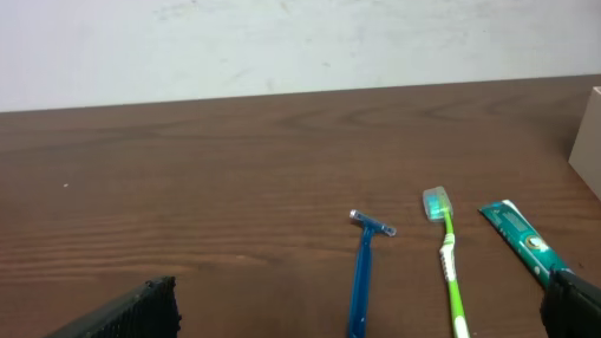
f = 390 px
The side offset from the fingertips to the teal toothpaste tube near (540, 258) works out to 6 inches right.
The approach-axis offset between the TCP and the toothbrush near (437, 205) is 9 inches.
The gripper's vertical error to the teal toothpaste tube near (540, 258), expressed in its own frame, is 5 inches down.
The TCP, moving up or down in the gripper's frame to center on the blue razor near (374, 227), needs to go 5 inches down.
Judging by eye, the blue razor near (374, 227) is 14 inches from the camera.
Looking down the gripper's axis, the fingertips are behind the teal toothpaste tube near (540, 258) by 6 inches.
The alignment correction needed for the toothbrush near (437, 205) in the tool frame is 3 inches right and 5 inches down.
